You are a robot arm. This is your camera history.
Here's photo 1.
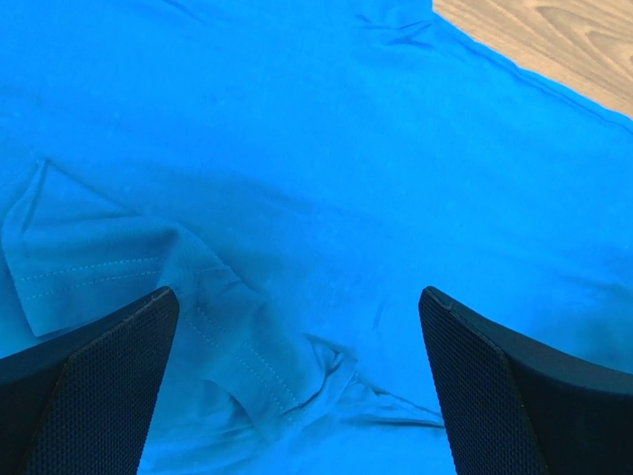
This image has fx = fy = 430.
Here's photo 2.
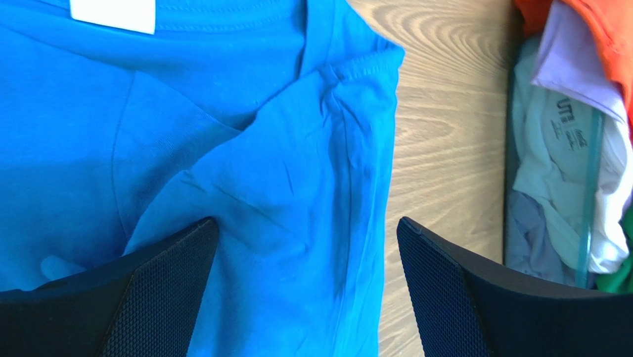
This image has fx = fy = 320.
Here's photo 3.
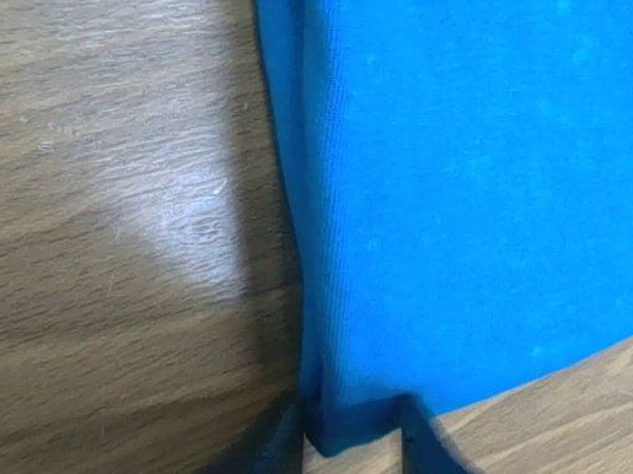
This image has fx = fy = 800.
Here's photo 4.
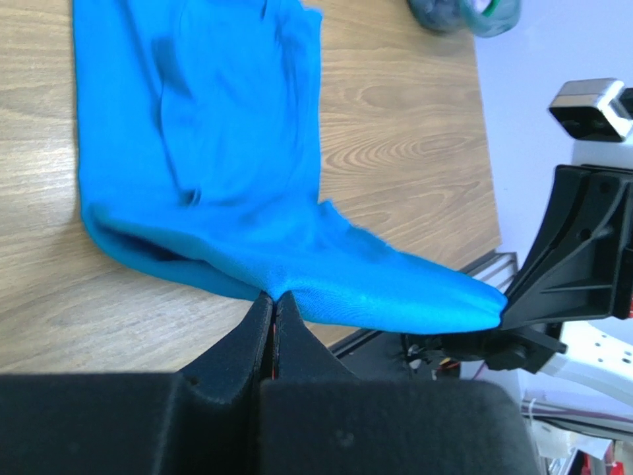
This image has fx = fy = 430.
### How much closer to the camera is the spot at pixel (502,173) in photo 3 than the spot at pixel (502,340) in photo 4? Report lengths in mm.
354 millimetres

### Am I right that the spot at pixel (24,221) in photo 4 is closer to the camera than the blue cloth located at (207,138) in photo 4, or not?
Yes

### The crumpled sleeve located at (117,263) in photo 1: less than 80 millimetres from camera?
No

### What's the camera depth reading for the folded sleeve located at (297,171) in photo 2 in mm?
About 164 millimetres

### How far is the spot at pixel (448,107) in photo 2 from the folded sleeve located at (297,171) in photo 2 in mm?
About 169 millimetres

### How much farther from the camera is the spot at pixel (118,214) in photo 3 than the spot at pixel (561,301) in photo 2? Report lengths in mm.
77 millimetres

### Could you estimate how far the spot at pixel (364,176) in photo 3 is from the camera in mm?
About 137 millimetres

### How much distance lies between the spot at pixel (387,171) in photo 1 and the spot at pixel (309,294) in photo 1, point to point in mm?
About 77 millimetres

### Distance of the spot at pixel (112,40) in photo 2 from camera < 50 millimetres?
No

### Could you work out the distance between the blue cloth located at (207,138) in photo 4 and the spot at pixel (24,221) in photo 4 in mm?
About 146 millimetres

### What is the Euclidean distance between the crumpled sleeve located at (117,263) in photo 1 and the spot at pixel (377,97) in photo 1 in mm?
About 148 millimetres

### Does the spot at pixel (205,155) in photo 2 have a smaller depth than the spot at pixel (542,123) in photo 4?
Yes

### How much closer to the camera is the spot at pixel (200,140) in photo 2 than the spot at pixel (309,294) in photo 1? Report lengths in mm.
70 millimetres

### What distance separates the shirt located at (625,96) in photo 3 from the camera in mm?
About 163 millimetres

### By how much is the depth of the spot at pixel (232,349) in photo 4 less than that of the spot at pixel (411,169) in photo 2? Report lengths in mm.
159 millimetres

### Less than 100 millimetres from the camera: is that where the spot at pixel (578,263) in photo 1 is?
No

